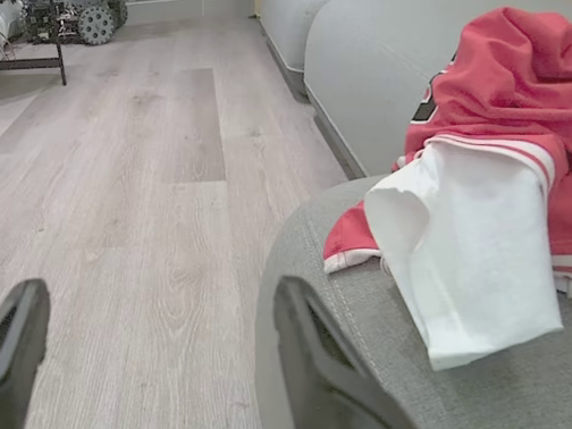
Is the spot at [27, 6] more distant from the camera than 4.5 m? Answer yes or no. -> no
Tell me the distance from the viewpoint to the spot at [541, 5]. Answer in meters. A rough figure will do. -> 1.24 m
whats closer to the camera the spot at [285, 56] or the spot at [557, 247] -> the spot at [557, 247]
How far away from the viewer does the spot at [77, 300] sit? Answer in meters. A rough figure will do. -> 0.96 m
I need the depth offset of the spot at [387, 48] relative to the spot at [394, 324], please. Answer in meters. A rough figure will do. -> 0.75 m
Distance of the spot at [541, 5] relative to the spot at [285, 56]? Answer in meters. A rough figure will do. -> 0.88 m
Let me check the distance from the spot at [27, 6] to the spot at [77, 300]. Answer in meters. A rough figure will do. -> 2.86 m
